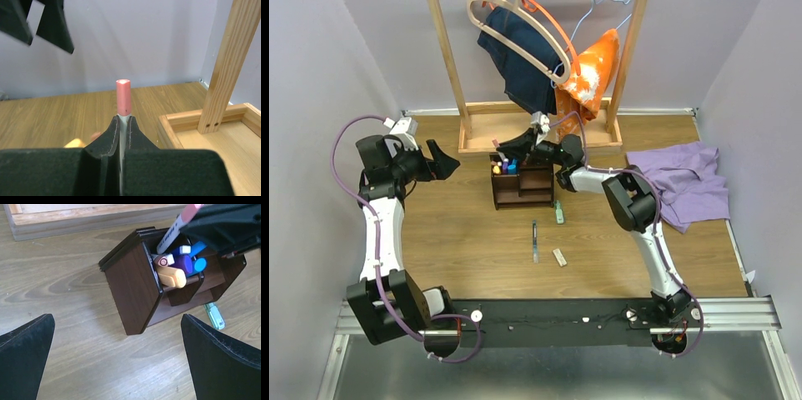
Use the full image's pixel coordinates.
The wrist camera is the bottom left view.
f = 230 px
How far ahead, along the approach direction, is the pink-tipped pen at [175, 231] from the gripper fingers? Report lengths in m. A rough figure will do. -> That'd be 0.14m.
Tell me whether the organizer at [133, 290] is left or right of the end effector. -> Looks like right.
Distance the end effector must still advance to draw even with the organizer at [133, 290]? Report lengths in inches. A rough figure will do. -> 5in from the fingertips.
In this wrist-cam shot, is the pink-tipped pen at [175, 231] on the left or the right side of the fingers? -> Right, judging by the image.
